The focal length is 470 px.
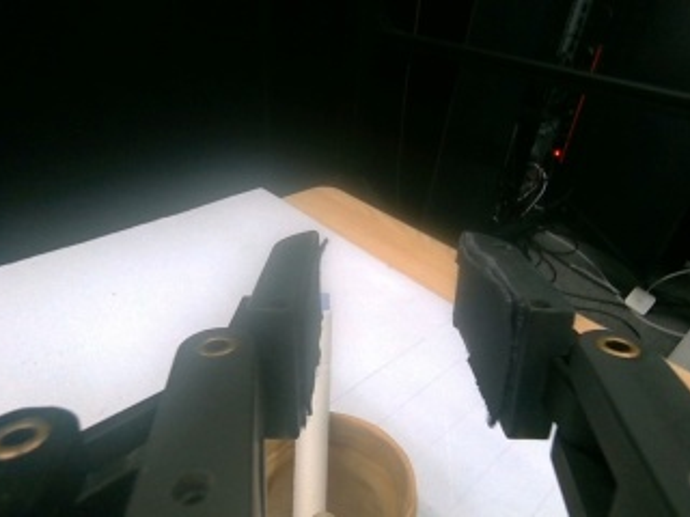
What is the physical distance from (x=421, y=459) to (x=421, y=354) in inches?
3.27

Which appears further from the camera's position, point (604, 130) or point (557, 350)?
point (604, 130)

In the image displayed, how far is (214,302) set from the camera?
35.8 centimetres

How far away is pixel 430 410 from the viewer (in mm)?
285

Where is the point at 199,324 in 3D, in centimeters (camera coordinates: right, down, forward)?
(-10.4, 4.7, 33.7)

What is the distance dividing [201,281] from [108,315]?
7.2 centimetres

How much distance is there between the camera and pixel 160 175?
1.059 m

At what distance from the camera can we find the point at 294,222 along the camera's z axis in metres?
0.469

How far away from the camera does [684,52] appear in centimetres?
129.5

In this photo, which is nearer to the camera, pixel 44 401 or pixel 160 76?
pixel 44 401

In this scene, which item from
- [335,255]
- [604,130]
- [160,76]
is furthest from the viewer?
[604,130]

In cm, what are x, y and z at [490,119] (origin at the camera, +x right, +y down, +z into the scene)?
(42.1, -40.2, 134.6)

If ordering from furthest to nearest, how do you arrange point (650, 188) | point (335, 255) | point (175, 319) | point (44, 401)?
point (650, 188) → point (335, 255) → point (175, 319) → point (44, 401)

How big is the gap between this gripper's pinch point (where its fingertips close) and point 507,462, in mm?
198

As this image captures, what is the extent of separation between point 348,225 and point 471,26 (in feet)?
2.844

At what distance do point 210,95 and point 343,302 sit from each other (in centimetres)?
87.3

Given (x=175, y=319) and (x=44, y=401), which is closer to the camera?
(x=44, y=401)

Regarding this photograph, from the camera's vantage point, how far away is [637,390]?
60mm

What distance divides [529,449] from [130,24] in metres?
1.001

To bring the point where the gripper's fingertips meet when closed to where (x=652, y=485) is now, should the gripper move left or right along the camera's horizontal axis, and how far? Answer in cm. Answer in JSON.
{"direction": "right", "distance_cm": 2.1}

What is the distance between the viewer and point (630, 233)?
4.939 ft

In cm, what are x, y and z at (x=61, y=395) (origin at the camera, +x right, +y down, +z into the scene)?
(-16.8, 8.1, 27.8)

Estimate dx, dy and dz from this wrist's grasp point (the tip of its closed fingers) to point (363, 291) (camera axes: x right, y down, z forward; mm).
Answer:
(4, 21, 270)

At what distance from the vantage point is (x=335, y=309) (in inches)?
14.20

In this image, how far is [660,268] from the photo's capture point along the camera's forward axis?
1449 mm

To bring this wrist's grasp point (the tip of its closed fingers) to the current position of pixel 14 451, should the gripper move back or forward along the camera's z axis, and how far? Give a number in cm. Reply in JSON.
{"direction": "back", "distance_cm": 5.9}

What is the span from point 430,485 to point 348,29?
1.228m
